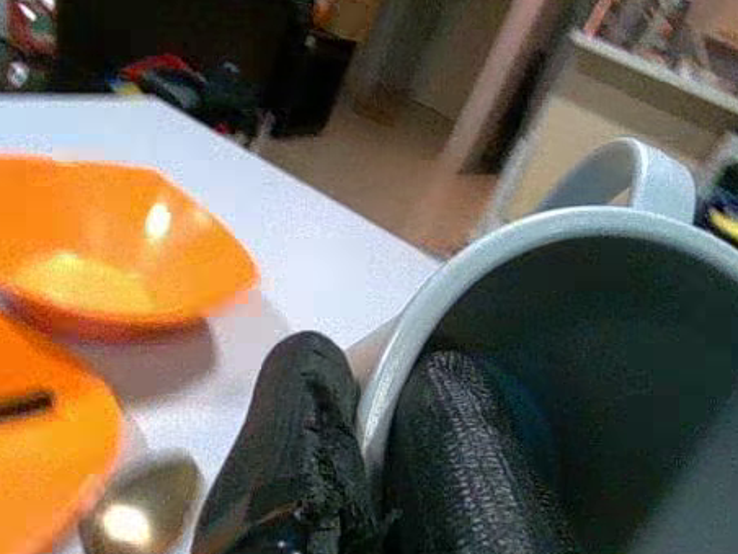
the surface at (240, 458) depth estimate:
6.5 cm
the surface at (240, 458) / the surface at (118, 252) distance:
41.2 cm
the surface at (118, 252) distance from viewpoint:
44.4 cm
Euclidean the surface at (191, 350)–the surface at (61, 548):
17.0 cm
